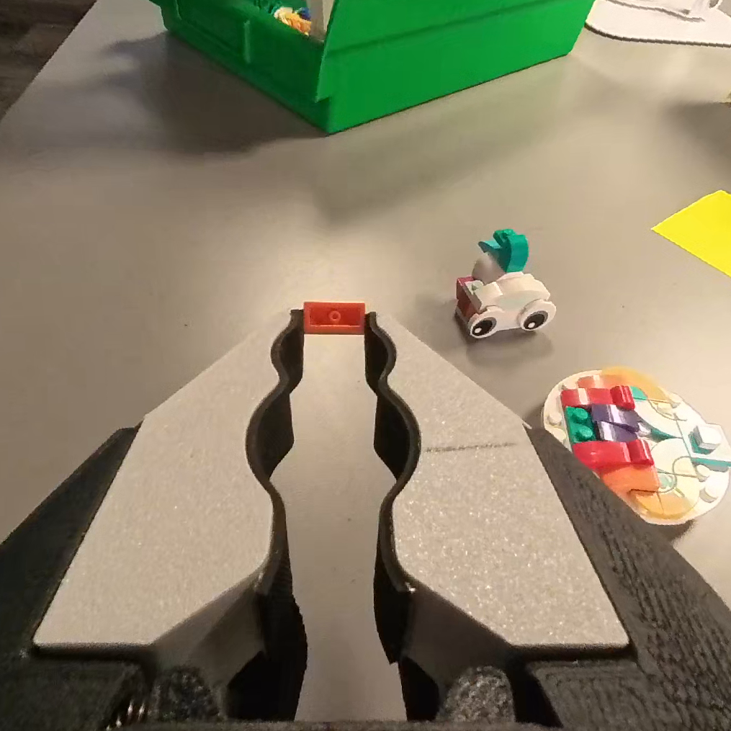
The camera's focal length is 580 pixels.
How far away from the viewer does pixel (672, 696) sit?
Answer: Approx. 61 mm.
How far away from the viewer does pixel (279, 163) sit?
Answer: Approx. 322 mm.
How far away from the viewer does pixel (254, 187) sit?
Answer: Approx. 303 mm.
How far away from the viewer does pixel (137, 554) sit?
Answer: Approx. 73 mm.
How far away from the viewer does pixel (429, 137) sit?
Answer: Approx. 365 mm.
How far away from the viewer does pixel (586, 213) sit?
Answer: Approx. 328 mm.
